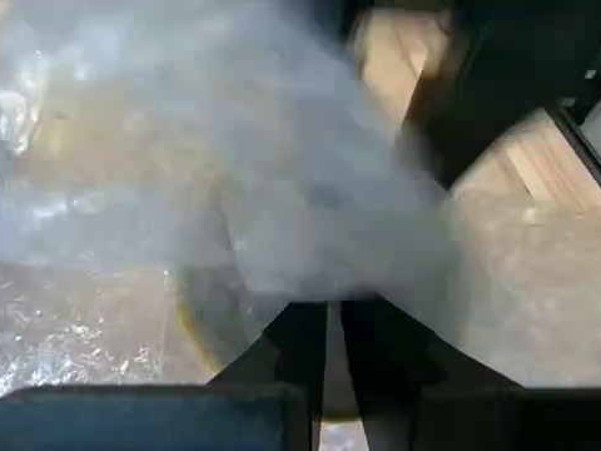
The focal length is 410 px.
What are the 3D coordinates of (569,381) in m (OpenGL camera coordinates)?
(0.115, -0.067, -0.172)

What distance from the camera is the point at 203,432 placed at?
0.035 meters

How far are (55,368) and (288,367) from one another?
12.2 cm

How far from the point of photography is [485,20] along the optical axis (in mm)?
68

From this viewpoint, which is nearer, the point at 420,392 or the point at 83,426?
the point at 83,426

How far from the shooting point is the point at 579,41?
6.9 centimetres

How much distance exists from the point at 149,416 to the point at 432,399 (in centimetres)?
3.6

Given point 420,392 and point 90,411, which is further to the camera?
point 420,392

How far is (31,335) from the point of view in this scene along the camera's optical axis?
0.148 m

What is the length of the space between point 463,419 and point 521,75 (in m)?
0.062

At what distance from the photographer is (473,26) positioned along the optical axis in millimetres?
69

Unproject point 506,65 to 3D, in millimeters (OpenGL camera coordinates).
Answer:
(37, 29, -73)

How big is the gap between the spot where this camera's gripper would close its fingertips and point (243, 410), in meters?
0.077

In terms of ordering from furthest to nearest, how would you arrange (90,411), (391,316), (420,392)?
(391,316), (420,392), (90,411)

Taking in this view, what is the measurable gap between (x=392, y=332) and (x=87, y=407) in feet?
0.178

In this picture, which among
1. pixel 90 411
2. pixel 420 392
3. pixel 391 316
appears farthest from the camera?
pixel 391 316

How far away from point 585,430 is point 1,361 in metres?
0.175

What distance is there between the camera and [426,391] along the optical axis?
2.20 inches

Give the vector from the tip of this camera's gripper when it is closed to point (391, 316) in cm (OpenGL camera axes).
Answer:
(0.9, 0.2, 2.7)

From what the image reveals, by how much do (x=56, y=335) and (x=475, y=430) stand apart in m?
0.151

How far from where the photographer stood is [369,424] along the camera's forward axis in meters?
0.081

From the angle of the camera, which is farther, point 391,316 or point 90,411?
point 391,316

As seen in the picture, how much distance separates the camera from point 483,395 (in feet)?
0.138

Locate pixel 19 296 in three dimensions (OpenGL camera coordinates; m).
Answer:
(-0.108, -0.027, -0.153)

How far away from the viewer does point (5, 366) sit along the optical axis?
0.144 meters
